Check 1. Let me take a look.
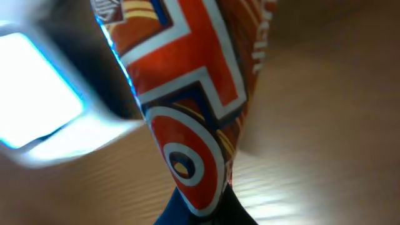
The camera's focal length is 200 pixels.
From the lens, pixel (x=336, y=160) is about 6.7 in away.
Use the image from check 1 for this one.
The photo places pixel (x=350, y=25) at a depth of 6.1 in.
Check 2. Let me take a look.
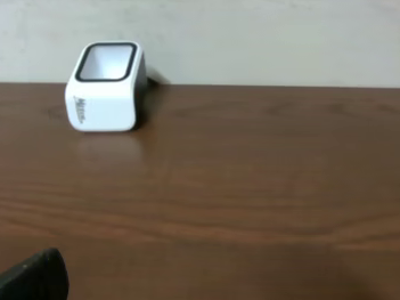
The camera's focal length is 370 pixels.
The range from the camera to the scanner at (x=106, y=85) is 18.7 in.
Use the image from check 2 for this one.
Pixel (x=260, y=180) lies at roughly 15.3 in from the camera.
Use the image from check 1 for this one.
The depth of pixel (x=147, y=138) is 8.9 in.
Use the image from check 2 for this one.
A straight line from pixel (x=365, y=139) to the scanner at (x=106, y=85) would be 12.9 in long.
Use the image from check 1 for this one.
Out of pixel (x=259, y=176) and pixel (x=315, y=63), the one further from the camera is pixel (x=259, y=176).
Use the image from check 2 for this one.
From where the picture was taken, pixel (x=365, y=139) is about 17.2 in away.
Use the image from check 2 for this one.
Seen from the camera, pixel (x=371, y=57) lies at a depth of 21.0 in.
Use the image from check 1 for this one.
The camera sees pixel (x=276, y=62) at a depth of 6.9 in.
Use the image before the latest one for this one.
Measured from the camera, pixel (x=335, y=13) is 6.2 in away.
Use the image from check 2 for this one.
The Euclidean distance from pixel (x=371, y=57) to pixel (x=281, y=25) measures 5.7 in.
